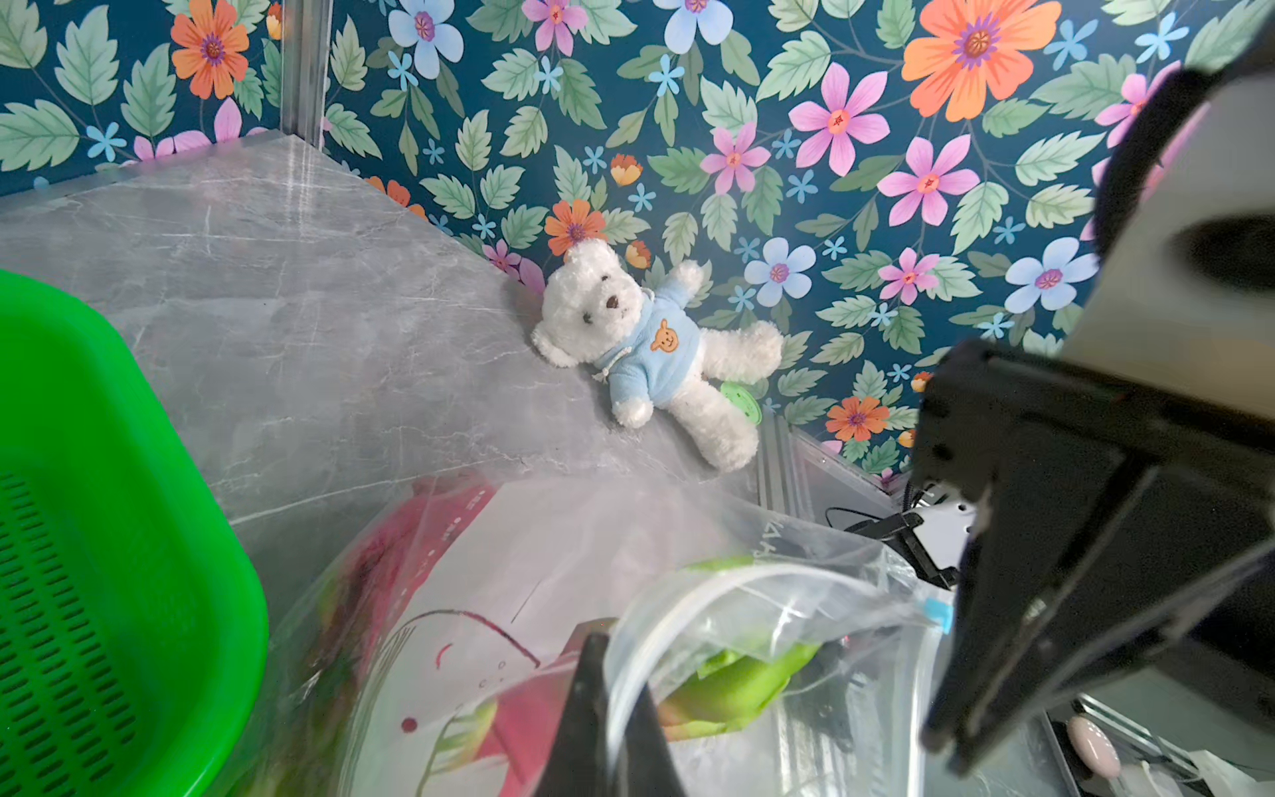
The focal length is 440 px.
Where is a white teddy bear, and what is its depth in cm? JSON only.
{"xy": [613, 325], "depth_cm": 49.8}
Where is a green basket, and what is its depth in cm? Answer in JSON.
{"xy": [130, 588], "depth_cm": 22.9}
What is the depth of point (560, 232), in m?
0.622
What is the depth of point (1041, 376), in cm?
11.9
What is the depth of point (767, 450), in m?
0.643
